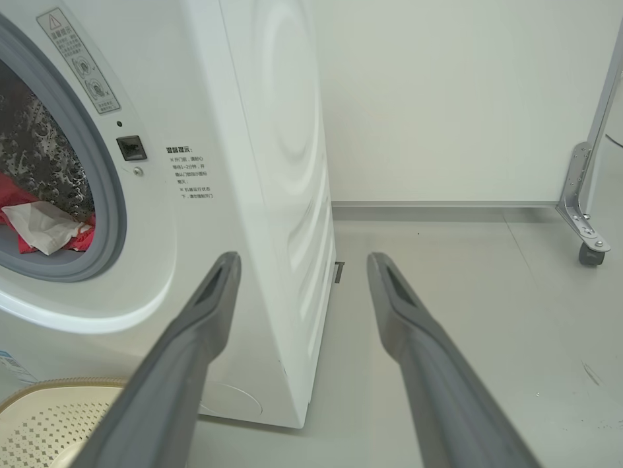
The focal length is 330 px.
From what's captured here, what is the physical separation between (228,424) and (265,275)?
37.2cm

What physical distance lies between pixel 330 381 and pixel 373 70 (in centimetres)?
71.2

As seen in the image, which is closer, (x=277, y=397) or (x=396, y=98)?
(x=277, y=397)

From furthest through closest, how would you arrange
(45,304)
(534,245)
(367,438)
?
(534,245)
(367,438)
(45,304)

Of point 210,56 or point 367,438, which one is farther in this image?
point 367,438

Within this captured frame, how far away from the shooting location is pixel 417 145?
88.7 cm

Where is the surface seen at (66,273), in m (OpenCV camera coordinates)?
(-0.326, 0.052, 0.402)

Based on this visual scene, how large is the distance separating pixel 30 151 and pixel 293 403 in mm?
554

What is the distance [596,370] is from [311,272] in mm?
538

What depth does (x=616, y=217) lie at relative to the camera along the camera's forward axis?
0.953 metres

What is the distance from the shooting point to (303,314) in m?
0.511

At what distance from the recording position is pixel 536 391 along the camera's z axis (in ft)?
1.827

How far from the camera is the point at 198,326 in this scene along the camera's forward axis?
77 millimetres

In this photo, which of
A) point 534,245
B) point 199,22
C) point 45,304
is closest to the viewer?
point 199,22

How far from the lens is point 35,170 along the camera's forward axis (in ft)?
1.563

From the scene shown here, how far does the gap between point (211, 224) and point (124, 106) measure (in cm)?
12.1

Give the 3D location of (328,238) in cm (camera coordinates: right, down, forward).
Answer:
(3.8, 1.0, 78.5)

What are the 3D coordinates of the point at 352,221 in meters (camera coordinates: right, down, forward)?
(0.130, -0.042, 1.084)

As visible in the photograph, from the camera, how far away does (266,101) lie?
0.350 m

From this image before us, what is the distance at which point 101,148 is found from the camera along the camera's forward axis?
0.296m

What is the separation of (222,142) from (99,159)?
0.450 ft

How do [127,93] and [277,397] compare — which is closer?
[127,93]

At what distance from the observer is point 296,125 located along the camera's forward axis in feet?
1.572
